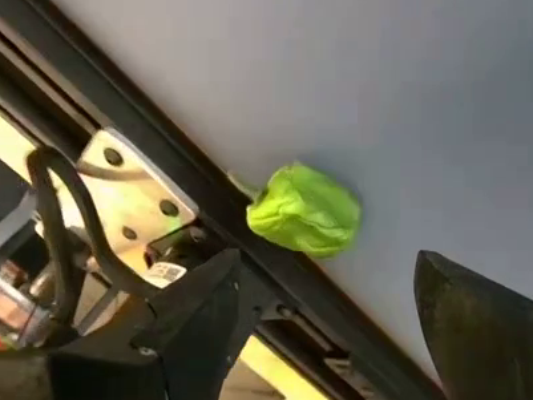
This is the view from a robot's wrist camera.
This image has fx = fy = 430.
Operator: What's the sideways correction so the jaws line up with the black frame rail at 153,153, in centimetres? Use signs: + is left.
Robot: 5.9
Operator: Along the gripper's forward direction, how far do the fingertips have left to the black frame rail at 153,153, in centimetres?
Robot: 7.0
